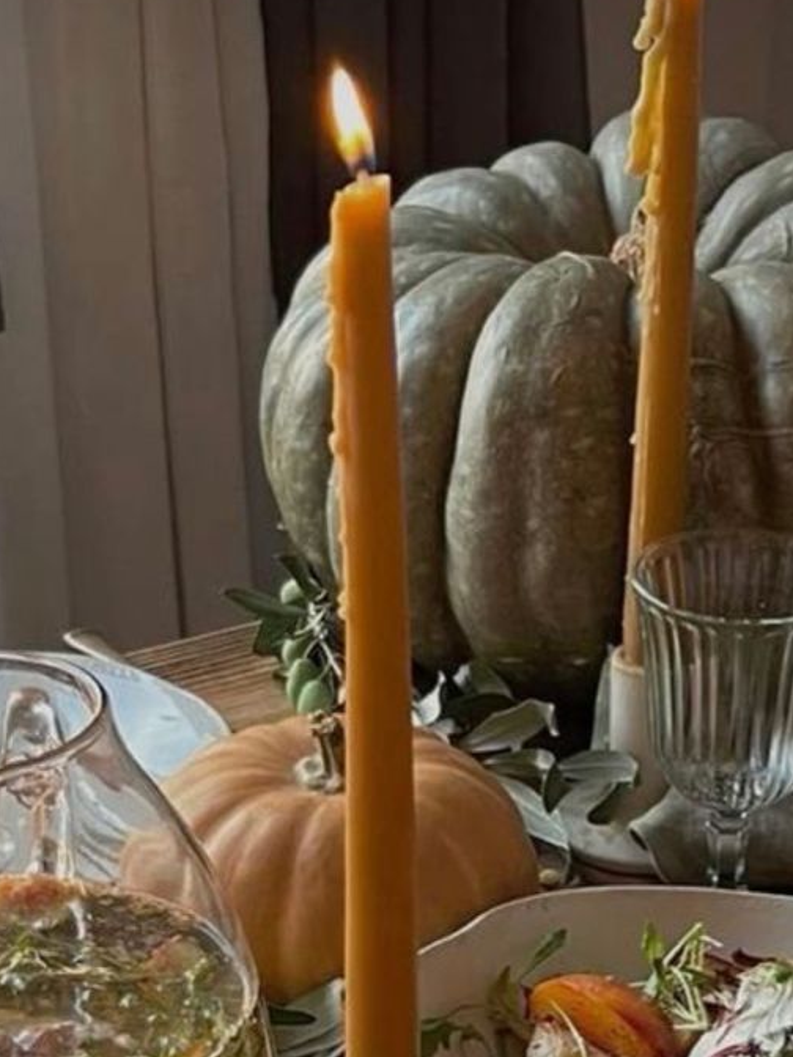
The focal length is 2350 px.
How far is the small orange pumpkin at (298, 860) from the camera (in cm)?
86.9
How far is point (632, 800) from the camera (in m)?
0.958
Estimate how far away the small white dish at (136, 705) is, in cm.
100.7
